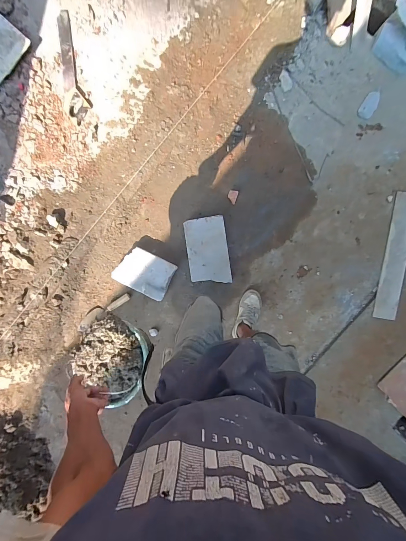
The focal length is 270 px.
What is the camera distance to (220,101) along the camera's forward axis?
4.552 feet

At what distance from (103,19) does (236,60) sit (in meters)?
0.69

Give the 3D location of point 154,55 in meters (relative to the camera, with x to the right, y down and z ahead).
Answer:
(-0.249, -1.096, 1.361)

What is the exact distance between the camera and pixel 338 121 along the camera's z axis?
4.452ft

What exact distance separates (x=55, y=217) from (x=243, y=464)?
1.43 meters

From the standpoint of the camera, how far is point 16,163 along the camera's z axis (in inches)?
55.12

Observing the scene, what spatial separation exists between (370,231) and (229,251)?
0.73 m

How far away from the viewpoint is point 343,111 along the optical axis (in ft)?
4.40

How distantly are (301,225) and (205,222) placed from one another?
0.51 metres

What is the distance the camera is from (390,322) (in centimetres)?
138.0

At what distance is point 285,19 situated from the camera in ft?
4.42

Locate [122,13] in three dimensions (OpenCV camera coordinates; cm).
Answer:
(-39.9, -127.0, 132.0)

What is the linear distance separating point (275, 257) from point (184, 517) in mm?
1297

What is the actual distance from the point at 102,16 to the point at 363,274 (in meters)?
1.84

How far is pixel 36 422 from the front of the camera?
148.2cm

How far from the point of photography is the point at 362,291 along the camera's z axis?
1381 mm

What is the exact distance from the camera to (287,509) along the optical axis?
207 mm

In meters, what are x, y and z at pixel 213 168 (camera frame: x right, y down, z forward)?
(0.054, -0.545, 1.425)
